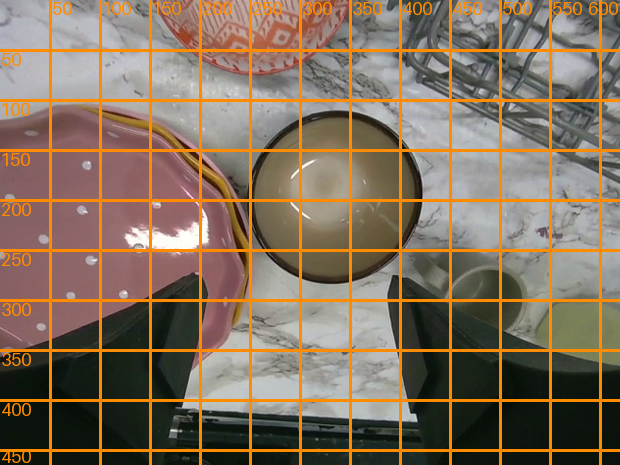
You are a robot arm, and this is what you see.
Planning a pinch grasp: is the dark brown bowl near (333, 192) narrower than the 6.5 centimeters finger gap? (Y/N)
N
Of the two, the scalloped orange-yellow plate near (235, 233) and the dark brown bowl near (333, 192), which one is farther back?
the dark brown bowl
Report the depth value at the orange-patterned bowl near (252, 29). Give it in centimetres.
25.3 centimeters
